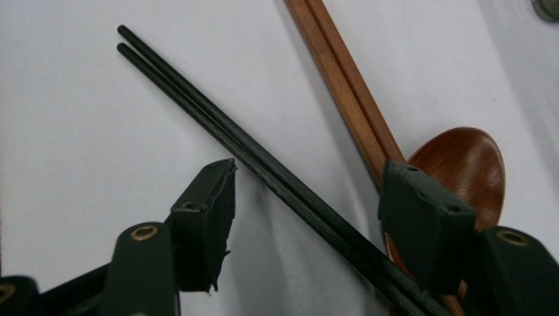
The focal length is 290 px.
Question: How far away from the viewer does pixel (506, 138) sit (inches)?
Answer: It's roughly 5.2 in from the lens.

Question: Along the viewing direction, how far away is pixel (256, 119) (inches)?
Answer: Close to 4.8 in.

Question: At what distance from the camera does pixel (33, 263) appear (inches)?
Answer: About 4.0 in from the camera.

Question: the depth at the brown wooden spoon seen at (462, 163) (inches)?
Answer: I'd say 4.2 in.

Question: Give me the range from the camera to pixel (499, 213). Give it in inches.
Answer: Estimated at 4.1 in.

Question: Check: pixel (351, 77) nearer than 10 in to camera?
Answer: Yes.

Question: I'm trying to tell which is farther from the camera, pixel (112, 224) or pixel (247, 41).
Answer: The farther one is pixel (247, 41).

